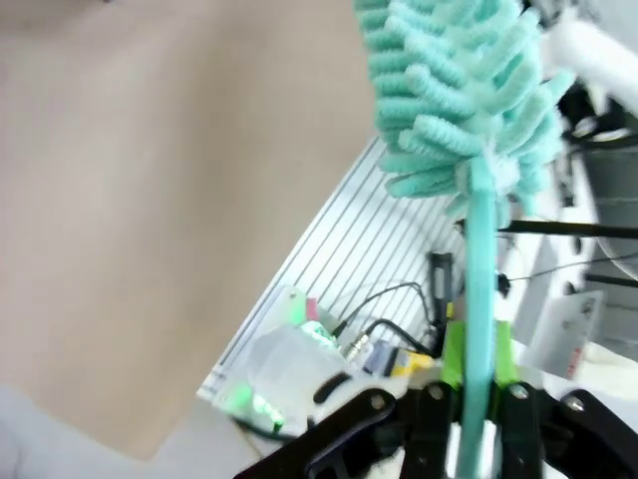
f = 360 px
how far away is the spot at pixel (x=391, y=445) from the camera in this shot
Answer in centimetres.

About 10.0 cm

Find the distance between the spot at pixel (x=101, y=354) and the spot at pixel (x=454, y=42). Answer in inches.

About 15.3 in

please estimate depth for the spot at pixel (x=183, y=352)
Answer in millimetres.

About 381 mm

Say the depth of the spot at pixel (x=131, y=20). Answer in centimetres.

About 31.1 cm

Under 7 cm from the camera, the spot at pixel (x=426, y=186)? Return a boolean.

False

